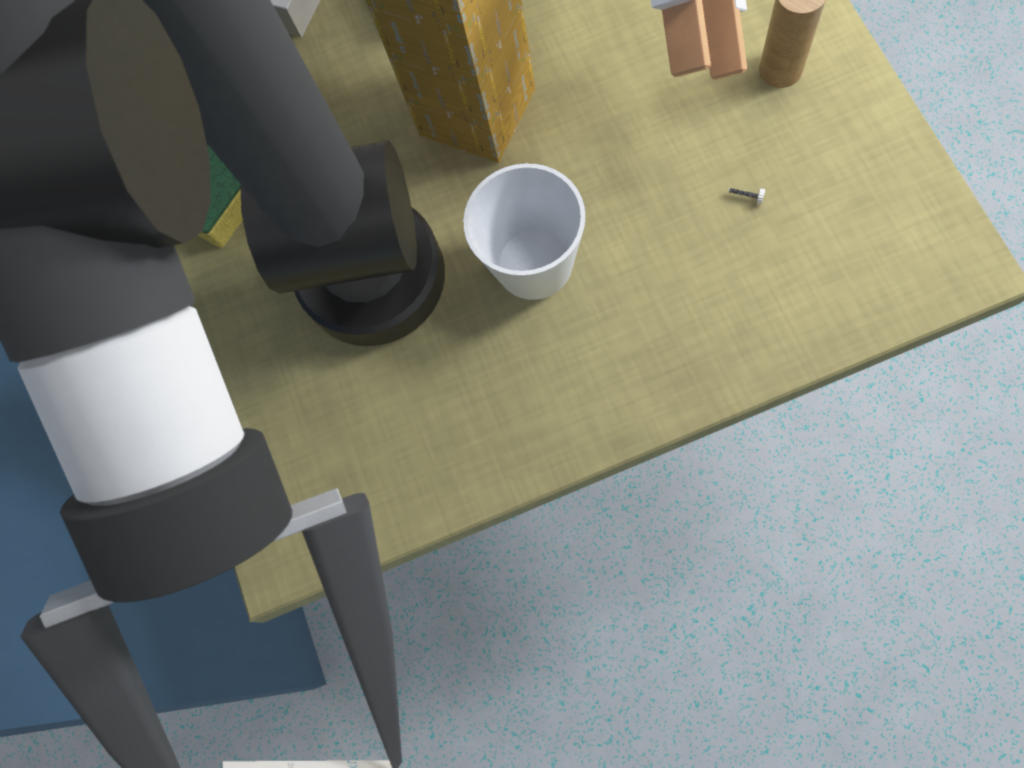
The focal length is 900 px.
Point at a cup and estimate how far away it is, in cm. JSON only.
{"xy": [526, 228], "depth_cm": 69.6}
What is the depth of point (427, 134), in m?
0.73
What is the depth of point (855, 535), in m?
1.24
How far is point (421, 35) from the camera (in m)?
0.59
